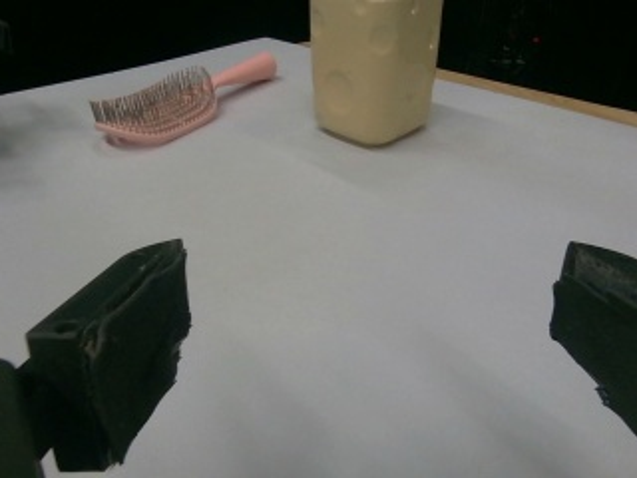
Operator: how far away is the point at 36,263 from the camera in this shot
I need it in millimetres.
Robot: about 250 mm
Operator: how far away is the cup at pixel 373,64 from the camera in this shot
I need it in millimetres.
Robot: about 307 mm
Operator: how far away is the point at 448,255 from the camera in this shot
I need it in millimetres.
Robot: about 240 mm
Operator: how far away is the point at 221,341 from the camera in this shot
I need it in millimetres.
Robot: about 198 mm
Operator: how far away is the point at 458,391 from the camera in this shot
I need it in millimetres.
Robot: about 172 mm
Operator: how far away is the point at 277,429 from the camera in this shot
I need it in millimetres.
Robot: about 163 mm
Operator: Let me check the distance from the point at 458,391 to the cup at pixel 373,64. I need it in millimetres.
Robot: about 230 mm
